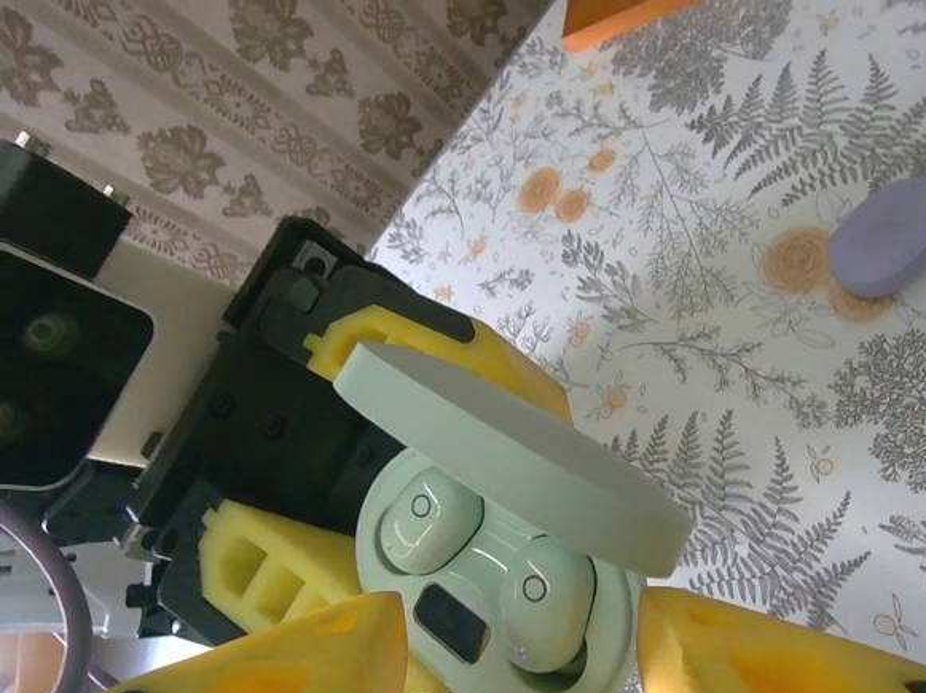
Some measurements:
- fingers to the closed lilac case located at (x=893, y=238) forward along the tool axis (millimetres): 224
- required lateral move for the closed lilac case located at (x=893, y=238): right
